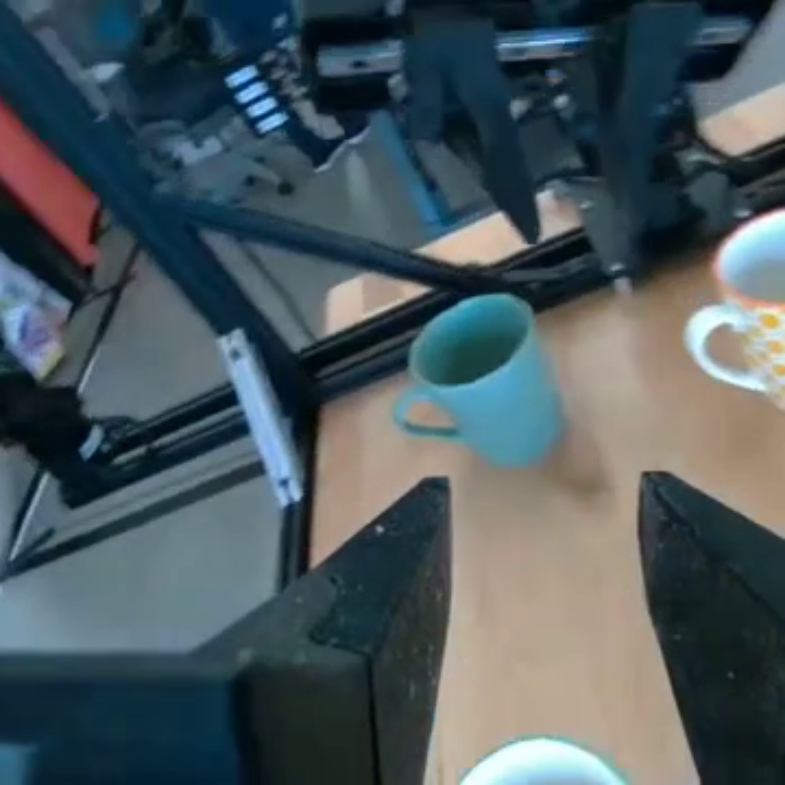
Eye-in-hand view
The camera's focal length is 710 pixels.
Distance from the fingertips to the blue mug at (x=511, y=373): 0.343 metres.
